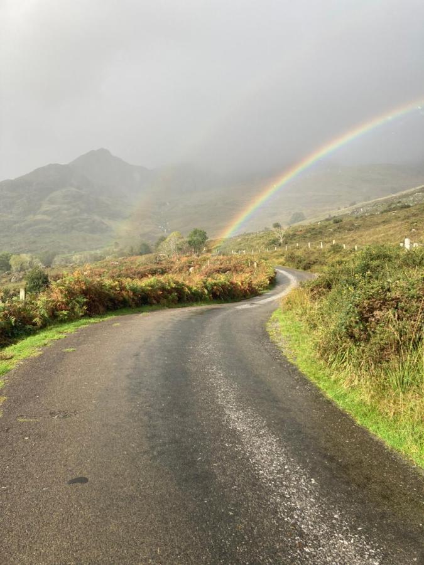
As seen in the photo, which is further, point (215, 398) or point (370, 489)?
point (215, 398)

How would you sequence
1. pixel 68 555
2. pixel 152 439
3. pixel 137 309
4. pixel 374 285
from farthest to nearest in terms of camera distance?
pixel 137 309
pixel 374 285
pixel 152 439
pixel 68 555

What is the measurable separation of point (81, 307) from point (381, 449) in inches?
493

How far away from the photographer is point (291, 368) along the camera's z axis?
7934mm

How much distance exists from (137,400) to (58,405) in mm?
1350

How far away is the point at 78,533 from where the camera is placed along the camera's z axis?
289 centimetres

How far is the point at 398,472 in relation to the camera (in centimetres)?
396

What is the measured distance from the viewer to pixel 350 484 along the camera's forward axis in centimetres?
373

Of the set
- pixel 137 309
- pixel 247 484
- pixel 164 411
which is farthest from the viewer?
pixel 137 309

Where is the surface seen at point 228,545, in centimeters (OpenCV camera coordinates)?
(14, 232, 281)

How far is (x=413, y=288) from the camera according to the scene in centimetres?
671

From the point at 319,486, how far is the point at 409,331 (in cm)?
393

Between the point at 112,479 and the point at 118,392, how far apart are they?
8.50 ft

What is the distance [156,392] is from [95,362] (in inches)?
98.8

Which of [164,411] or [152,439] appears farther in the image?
[164,411]

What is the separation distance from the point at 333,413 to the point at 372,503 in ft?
7.13

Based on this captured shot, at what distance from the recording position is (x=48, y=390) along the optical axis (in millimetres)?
6223

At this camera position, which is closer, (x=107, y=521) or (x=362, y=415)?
(x=107, y=521)

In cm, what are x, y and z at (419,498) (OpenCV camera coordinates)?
(231, 239, 353)

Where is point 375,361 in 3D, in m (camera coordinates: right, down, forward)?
(3.18, 1.55, 6.19)

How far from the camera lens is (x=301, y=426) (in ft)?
16.6

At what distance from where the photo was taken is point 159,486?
3.56 metres

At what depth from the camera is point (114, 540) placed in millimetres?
2834
